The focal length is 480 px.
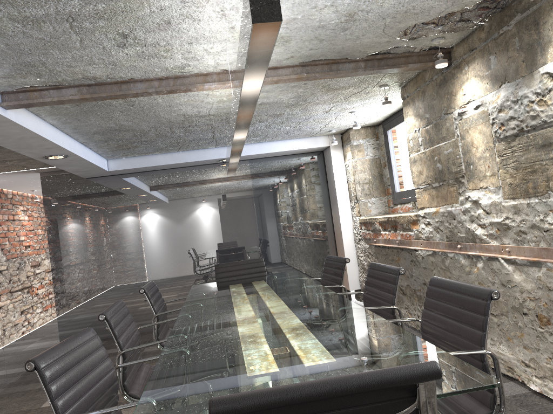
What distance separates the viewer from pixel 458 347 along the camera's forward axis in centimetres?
175

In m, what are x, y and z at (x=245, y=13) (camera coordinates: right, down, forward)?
(-0.08, -0.50, 1.22)

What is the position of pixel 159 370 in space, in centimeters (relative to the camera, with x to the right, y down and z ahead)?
(-40, 56, 165)

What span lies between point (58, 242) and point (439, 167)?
15.2ft

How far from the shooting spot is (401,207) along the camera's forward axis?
17.3 ft

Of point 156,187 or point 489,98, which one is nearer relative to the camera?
point 489,98

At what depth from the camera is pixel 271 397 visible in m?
0.93

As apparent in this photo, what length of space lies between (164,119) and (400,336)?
9.90 ft

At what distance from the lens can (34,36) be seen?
2.19m

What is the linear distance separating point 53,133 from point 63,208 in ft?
7.88

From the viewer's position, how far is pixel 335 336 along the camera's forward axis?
5.84 ft

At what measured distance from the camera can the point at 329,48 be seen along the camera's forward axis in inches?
113

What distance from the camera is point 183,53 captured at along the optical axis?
2642 millimetres

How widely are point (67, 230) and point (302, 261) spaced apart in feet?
9.79

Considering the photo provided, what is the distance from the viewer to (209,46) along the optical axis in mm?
2576

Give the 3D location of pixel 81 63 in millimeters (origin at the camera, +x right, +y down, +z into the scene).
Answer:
(-1053, -776, 2584)

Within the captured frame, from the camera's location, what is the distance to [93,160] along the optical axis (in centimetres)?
497

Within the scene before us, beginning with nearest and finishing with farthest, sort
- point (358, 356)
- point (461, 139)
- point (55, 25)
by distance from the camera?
1. point (358, 356)
2. point (55, 25)
3. point (461, 139)

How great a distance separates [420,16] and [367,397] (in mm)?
2184

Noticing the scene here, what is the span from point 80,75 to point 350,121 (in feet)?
10.3

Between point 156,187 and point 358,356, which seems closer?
point 358,356

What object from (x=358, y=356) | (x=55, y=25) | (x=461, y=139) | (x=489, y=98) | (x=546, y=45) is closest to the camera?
(x=358, y=356)

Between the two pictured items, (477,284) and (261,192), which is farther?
(261,192)
